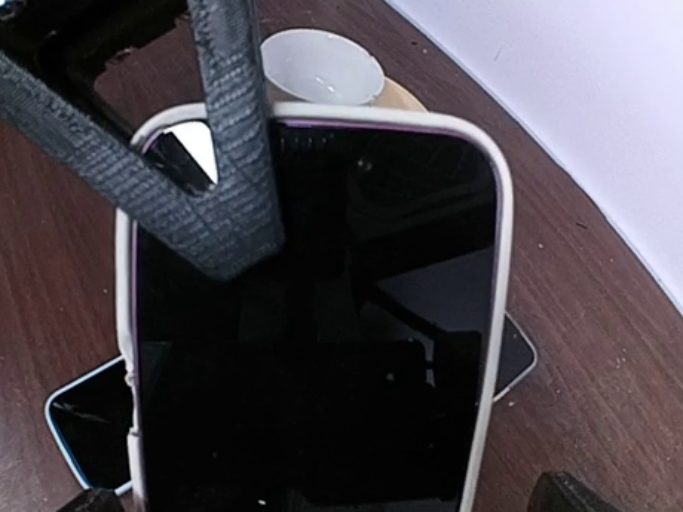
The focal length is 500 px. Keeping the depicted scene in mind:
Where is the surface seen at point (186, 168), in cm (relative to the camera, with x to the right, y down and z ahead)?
(-2.7, -1.5, 8.3)

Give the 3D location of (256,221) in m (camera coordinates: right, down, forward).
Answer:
(-0.014, -0.006, 0.084)

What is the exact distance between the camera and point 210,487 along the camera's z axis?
9.4 centimetres

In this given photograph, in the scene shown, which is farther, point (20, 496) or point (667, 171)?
point (667, 171)

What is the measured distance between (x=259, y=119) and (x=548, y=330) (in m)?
0.412

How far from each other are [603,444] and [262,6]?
619 millimetres

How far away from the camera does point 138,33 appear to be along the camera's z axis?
97 mm

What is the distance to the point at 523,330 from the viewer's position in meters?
0.419

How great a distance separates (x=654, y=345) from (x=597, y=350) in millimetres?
94

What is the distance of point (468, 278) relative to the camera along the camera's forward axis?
0.095m

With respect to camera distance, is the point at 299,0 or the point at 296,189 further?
the point at 299,0

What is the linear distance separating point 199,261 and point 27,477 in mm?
269

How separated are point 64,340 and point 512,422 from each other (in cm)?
33.6

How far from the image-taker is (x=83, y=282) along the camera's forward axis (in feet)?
1.074

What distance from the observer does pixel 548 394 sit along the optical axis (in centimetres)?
39.0

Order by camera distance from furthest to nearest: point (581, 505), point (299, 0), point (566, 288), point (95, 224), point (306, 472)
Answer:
point (299, 0) > point (566, 288) > point (95, 224) > point (306, 472) > point (581, 505)

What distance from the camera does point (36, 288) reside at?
1.026 ft

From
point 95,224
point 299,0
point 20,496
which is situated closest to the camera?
point 20,496

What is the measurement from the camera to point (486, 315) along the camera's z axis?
3.77 inches

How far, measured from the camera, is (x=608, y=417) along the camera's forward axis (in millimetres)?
394

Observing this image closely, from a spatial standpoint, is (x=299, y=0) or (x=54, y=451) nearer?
(x=54, y=451)

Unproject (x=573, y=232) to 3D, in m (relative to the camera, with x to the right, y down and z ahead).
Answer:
(0.256, -0.025, 0.515)

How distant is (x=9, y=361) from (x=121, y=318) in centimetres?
26.6
